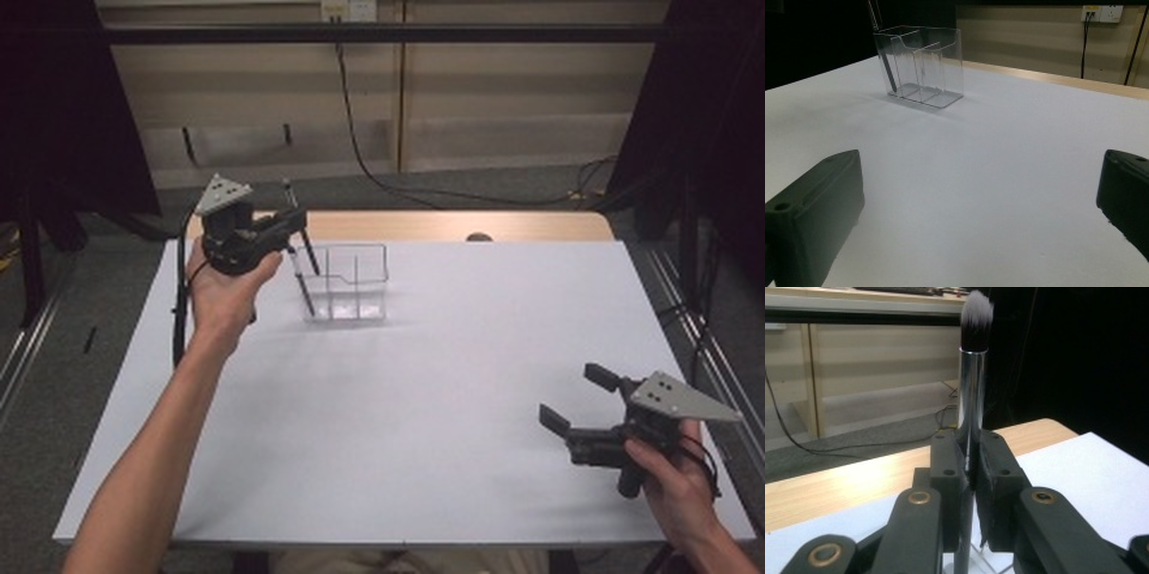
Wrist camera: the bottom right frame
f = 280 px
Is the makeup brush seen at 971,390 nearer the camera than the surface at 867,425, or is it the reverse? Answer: It's the makeup brush seen at 971,390.
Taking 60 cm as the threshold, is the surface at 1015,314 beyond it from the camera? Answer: Yes.
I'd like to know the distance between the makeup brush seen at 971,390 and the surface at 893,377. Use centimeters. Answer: The distance is about 155.0 cm.
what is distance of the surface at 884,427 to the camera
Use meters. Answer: It's roughly 1.694 m from the lens.
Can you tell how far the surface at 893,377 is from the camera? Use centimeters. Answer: 156.4 cm from the camera.
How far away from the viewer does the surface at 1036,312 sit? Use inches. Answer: I'd estimate 52.1 in.
